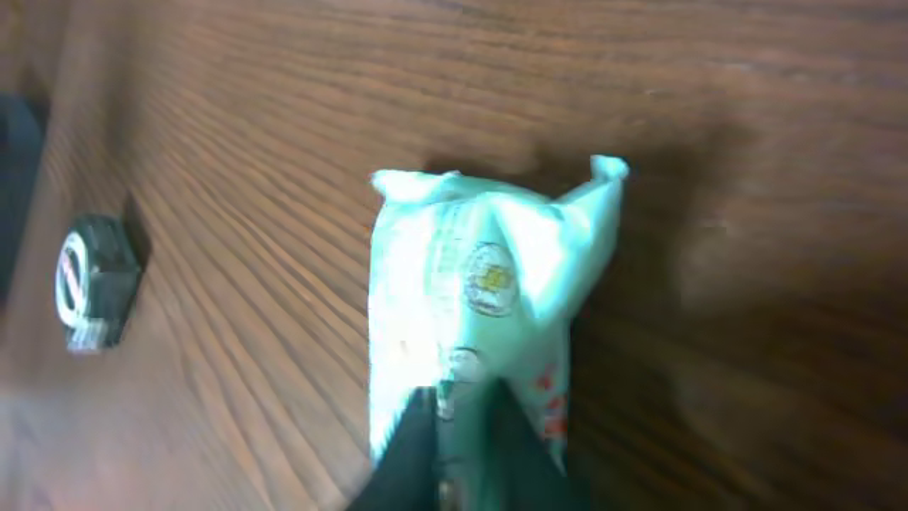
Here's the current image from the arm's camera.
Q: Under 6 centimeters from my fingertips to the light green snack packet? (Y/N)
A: Y
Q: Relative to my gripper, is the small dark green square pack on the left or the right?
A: Left
